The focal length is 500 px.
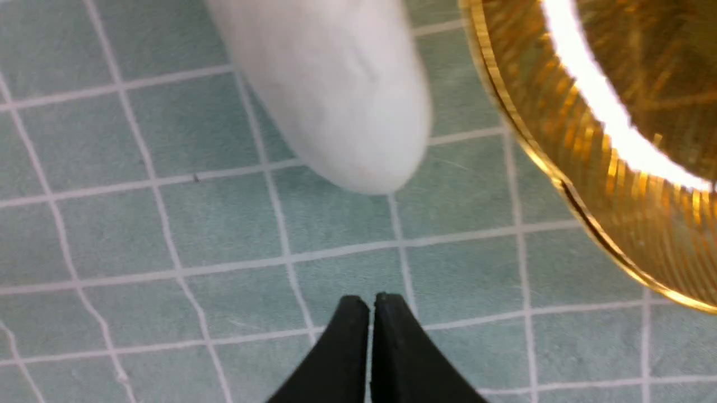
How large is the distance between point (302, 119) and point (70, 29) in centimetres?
11.2

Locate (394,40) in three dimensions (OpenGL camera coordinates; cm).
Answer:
(0.9, 4.6, -14.0)

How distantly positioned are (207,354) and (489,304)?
5.04 inches

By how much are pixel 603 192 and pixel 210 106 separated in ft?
0.479

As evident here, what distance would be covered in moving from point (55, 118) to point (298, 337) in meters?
0.135

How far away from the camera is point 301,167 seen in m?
0.200

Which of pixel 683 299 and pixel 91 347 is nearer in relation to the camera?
pixel 683 299

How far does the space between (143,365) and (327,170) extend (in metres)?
0.148

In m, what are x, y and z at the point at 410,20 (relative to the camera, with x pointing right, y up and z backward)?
(0.018, 0.067, -0.180)

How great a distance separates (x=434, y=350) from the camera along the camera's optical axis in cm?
9.0

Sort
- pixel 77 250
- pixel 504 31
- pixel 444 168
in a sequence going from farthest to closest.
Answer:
pixel 77 250 → pixel 444 168 → pixel 504 31

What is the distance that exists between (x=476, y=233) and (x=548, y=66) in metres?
0.068

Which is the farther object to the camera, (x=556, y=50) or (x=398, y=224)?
(x=398, y=224)

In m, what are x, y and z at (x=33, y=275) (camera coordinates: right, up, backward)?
(-0.146, -0.030, -0.227)

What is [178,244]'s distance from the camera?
215 mm

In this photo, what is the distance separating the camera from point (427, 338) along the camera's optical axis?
0.094 m

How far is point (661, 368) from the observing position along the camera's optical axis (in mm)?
215

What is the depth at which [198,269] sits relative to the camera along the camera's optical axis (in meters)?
0.218

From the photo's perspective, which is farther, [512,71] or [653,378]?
[653,378]

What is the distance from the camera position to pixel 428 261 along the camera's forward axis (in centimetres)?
20.7

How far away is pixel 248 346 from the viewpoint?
9.00 inches

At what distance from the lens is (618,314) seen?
8.20 inches

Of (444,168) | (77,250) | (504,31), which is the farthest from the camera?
(77,250)
